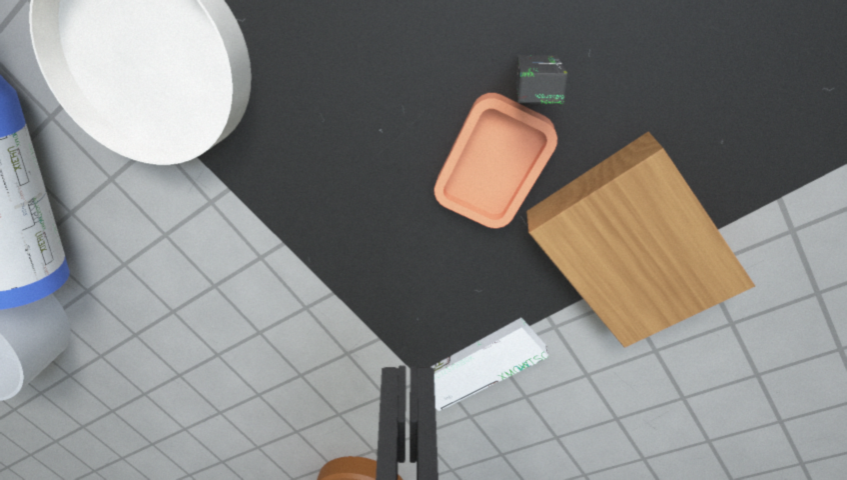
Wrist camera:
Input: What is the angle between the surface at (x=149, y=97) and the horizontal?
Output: 0°.
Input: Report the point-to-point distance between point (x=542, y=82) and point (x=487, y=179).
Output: 0.085 metres.
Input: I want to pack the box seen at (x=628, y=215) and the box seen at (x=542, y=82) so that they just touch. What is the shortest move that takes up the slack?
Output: 0.056 metres.
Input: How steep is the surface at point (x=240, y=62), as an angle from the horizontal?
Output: 89°.
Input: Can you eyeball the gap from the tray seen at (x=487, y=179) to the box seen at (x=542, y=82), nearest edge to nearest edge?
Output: 0.010 metres.
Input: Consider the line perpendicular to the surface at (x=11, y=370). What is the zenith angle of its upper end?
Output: 88°.
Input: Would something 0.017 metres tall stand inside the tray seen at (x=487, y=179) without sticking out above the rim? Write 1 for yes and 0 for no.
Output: 0
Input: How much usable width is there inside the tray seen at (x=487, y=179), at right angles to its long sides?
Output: 0.041 metres.
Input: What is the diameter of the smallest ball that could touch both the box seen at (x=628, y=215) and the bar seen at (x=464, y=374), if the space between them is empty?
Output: 0.052 metres.
